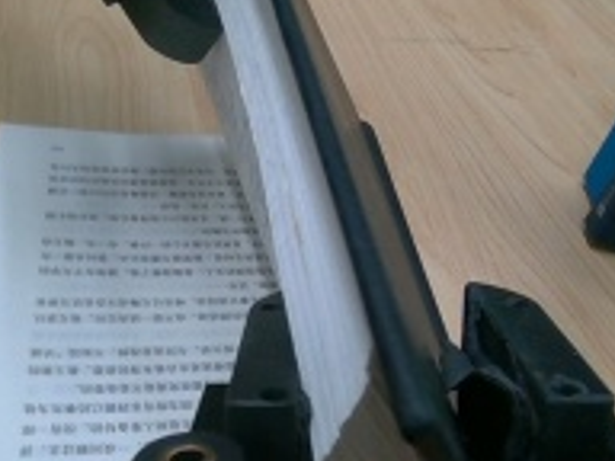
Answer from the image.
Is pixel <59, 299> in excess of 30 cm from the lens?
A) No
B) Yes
A
